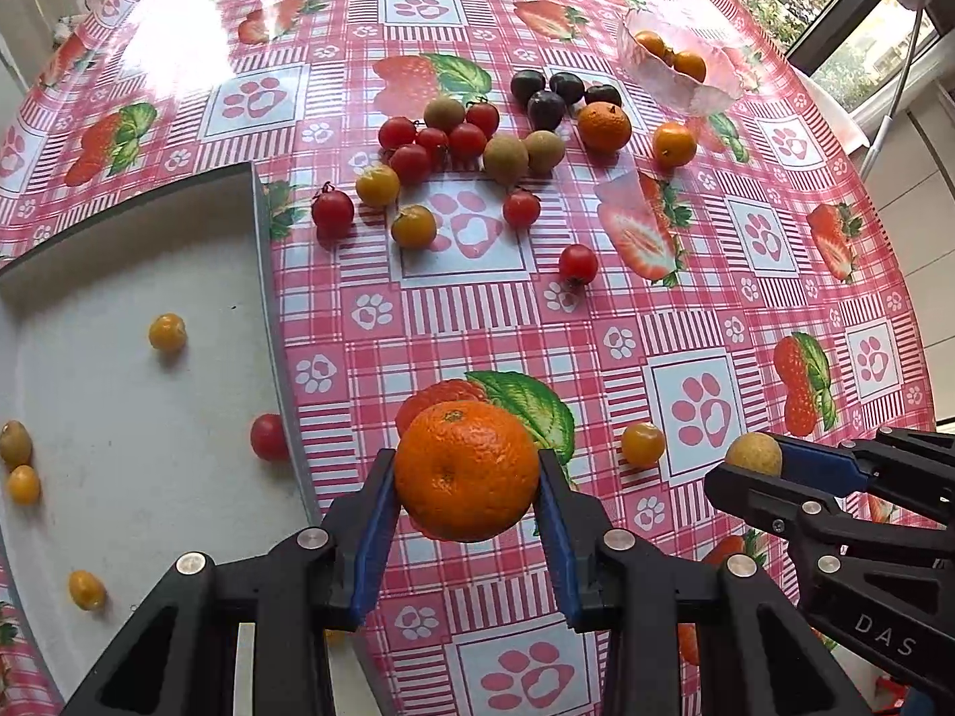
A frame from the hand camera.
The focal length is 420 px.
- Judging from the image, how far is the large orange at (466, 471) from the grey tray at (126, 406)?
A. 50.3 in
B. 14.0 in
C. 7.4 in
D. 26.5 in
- C
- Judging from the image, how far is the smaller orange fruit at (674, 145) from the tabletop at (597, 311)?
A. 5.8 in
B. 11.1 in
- A
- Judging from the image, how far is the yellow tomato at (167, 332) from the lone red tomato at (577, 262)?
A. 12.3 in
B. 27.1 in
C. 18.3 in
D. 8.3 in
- D
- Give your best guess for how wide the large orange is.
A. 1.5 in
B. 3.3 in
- A
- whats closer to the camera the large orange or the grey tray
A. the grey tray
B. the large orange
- B
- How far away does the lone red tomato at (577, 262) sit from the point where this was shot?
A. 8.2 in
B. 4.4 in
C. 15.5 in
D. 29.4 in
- A
